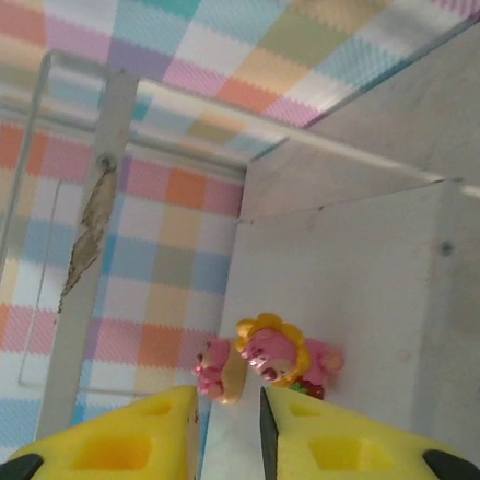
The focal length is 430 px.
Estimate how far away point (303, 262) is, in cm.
34.0
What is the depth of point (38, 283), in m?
0.846
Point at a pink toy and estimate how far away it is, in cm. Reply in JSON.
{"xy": [290, 360], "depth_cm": 26.3}
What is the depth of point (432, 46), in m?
0.487
